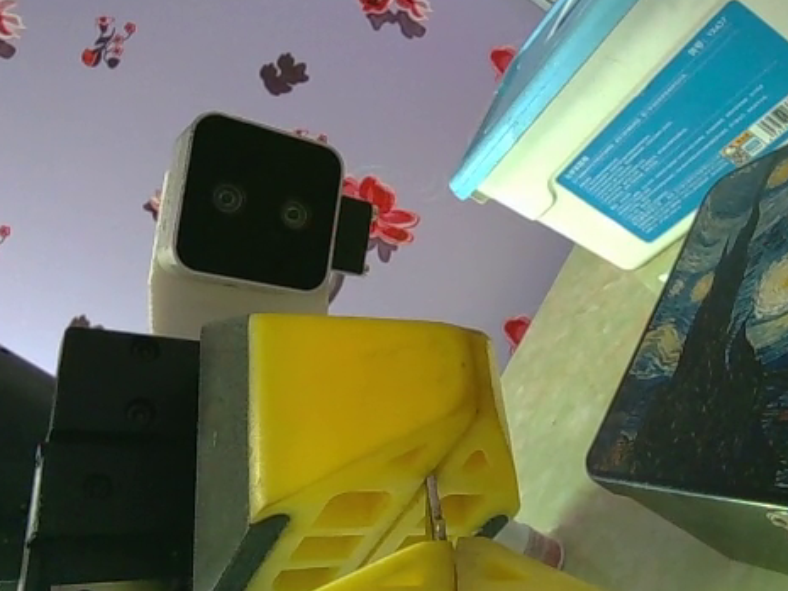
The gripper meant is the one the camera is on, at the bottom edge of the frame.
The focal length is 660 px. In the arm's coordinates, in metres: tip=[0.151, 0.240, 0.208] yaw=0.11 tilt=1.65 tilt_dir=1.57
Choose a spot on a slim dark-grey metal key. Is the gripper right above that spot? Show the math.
Slim dark-grey metal key: at (436, 512)
Going straight down, the gripper lands: below the picture
Offset right in the picture ≈ -0.001 m
Offset up in the picture ≈ 0.013 m
Picture right, in the arm's axes = (cos(yaw), sin(yaw)) = (cos(0.11), sin(0.11)) = (0.994, 0.110)
Picture up, in the arm's axes = (-sin(yaw), cos(yaw)) = (-0.110, 0.994)
Move = offset right * picture right + offset up * picture up = -0.001 * (0.994, 0.110) + 0.013 * (-0.110, 0.994) = (-0.002, 0.013) m
Target = tip + move = (0.151, 0.240) + (-0.002, 0.013) = (0.149, 0.253) m
Distance to move = sqrt((-0.002)^2 + 0.013^2) = 0.013 m
Lined up (within 0.02 m)? 0.013 < 0.02, so yes
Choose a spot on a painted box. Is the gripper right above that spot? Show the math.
Painted box: at (776, 347)
Going straight down, the gripper lands: below the picture
Offset right in the picture ≈ 0.052 m
Offset up in the picture ≈ 0.146 m
Picture right, in the arm's axes = (cos(yaw), sin(yaw)) = (cos(0.11), sin(0.11)) = (0.994, 0.110)
Picture up, in the arm's axes = (-sin(yaw), cos(yaw)) = (-0.110, 0.994)
Move = offset right * picture right + offset up * picture up = 0.052 * (0.994, 0.110) + 0.146 * (-0.110, 0.994) = (0.036, 0.151) m
Target = tip + move = (0.151, 0.240) + (0.036, 0.151) = (0.187, 0.391) m
Distance to move = sqrt(0.036^2 + 0.151^2) = 0.155 m
Lined up (within 0.02 m)? 0.155 >= 0.02, so no
